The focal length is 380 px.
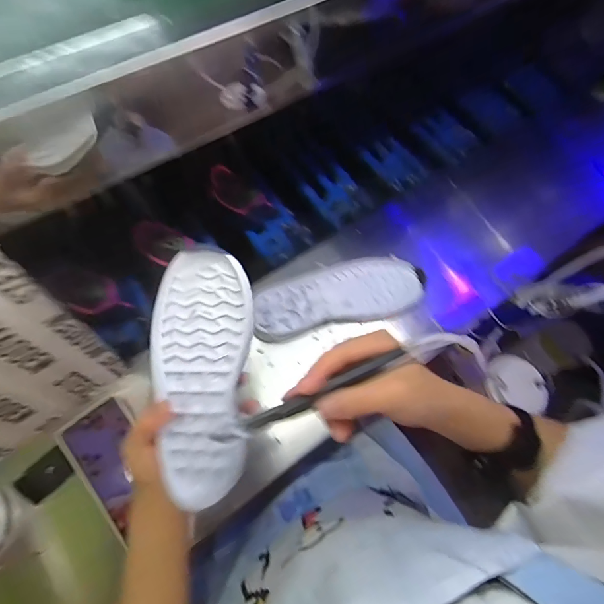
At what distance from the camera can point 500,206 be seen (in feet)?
4.662

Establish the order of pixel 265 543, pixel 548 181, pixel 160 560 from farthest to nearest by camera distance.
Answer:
pixel 548 181, pixel 265 543, pixel 160 560

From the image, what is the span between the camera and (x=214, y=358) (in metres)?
0.325

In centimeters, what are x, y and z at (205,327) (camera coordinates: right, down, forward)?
(-8.2, 2.1, 32.3)

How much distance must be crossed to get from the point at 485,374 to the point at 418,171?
0.407 metres

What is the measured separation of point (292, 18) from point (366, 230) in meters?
0.397

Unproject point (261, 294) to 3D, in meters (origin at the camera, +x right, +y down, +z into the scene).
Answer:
(-0.060, -0.011, 0.561)

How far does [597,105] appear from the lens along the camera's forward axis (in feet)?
2.893

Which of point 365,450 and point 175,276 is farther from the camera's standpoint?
point 365,450

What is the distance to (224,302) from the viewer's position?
320 mm

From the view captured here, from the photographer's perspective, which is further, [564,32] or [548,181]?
[548,181]

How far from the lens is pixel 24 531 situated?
465mm

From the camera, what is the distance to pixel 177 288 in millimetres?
321

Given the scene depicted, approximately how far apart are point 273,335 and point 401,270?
224mm

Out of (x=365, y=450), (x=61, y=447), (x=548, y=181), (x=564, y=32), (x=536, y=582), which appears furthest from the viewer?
(x=548, y=181)

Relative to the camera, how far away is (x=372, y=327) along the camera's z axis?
22.40 inches

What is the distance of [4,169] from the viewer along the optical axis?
0.416 m

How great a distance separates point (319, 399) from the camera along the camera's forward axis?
267 mm

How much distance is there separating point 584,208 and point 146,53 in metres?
1.406

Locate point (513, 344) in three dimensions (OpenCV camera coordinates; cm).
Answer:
(37.0, 7.4, 65.8)

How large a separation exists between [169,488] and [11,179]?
1.227ft

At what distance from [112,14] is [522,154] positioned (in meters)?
1.278
